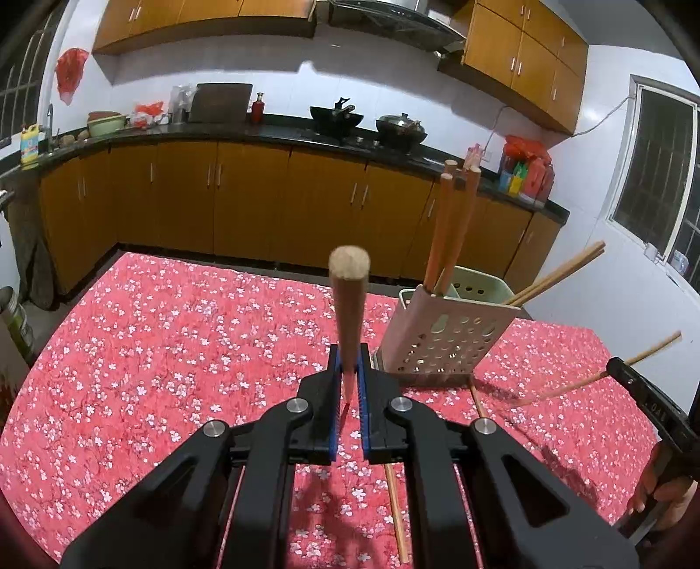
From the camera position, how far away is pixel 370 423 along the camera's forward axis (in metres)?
0.07

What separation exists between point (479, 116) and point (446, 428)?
2.23 metres

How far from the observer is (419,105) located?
1545 millimetres

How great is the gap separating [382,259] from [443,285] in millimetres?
1372

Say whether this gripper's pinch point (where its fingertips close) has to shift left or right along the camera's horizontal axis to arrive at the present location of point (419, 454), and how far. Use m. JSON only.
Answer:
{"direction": "right", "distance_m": 0.017}

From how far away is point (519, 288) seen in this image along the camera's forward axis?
1.84 m

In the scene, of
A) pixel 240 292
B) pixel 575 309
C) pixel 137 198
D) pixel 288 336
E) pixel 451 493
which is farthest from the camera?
pixel 575 309

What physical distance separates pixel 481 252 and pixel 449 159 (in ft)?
2.48

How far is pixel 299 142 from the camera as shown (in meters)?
1.15

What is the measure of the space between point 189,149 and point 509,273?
7.157ft

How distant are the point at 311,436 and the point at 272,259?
59.48 inches

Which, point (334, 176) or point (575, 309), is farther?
point (575, 309)

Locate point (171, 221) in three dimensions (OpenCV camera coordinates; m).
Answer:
(-1.018, -0.358, 1.273)

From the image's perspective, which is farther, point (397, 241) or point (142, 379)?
point (397, 241)

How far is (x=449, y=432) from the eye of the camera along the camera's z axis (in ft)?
0.22

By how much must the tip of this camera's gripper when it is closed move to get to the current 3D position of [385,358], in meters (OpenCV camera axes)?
(0.042, 0.052, 0.175)

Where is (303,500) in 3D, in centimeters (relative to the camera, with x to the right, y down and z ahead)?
(-4.0, 18.9, 17.8)

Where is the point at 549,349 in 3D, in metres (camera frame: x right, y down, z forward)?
(0.429, 0.140, 0.451)

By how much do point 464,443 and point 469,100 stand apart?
7.220 ft

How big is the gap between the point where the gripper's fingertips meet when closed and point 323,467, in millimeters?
160

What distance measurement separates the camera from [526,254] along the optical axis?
1649 millimetres

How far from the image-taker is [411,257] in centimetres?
158.9

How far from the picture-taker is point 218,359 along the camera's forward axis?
0.28 m

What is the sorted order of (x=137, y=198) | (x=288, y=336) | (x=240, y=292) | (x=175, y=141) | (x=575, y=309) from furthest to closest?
(x=575, y=309) → (x=137, y=198) → (x=175, y=141) → (x=240, y=292) → (x=288, y=336)

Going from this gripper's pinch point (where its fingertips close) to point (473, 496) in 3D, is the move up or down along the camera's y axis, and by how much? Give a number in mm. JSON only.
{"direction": "down", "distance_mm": 20}

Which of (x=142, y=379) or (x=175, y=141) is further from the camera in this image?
(x=175, y=141)

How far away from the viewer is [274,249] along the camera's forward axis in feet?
4.82
